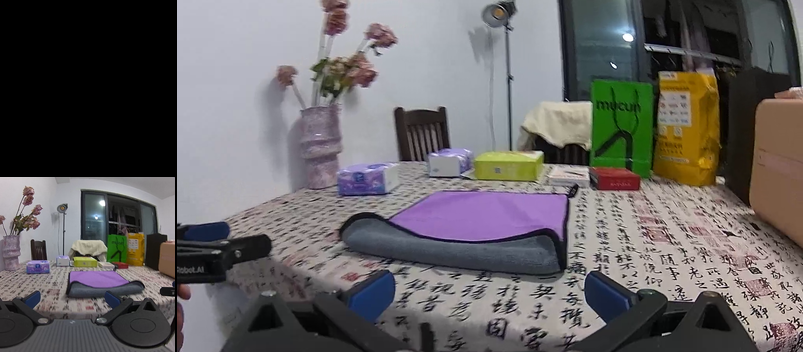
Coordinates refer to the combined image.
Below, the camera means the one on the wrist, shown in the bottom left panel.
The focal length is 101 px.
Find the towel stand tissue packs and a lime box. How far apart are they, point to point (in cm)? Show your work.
Towel stand tissue packs: at (37, 266), depth ~ 54.5 cm
Lime box: at (85, 262), depth ~ 74.4 cm
Difference in the image plane ~ 29.1 cm
Depth difference = 74.4 - 54.5 = 19.9 cm
Total distance = sqrt(difference in the image plane**2 + depth difference**2) = sqrt(29.1**2 + 19.9**2) = 35.3 cm
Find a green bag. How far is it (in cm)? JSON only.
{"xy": [116, 248], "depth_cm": 83.7}
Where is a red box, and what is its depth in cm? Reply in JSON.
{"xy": [120, 265], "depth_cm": 69.9}
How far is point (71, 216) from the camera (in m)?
2.111
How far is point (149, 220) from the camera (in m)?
2.088
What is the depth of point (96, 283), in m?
0.413
